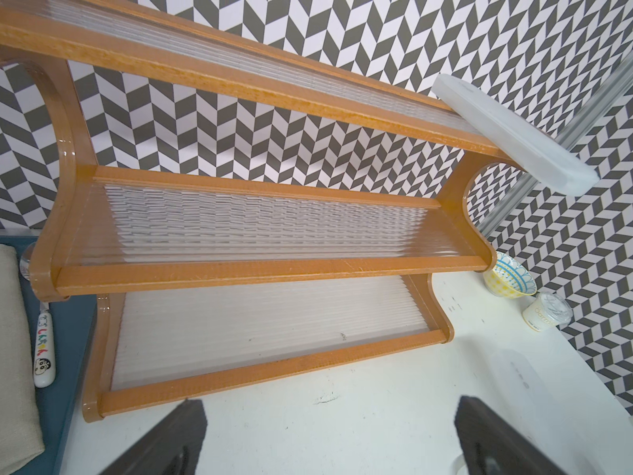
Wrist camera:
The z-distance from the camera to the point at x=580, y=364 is 53.9 centimeters.
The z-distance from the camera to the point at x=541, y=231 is 70.0 centimeters.
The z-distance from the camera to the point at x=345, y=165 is 50.2 centimeters.
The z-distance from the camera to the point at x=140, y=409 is 27.7 centimeters.
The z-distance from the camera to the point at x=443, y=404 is 38.8 centimeters.
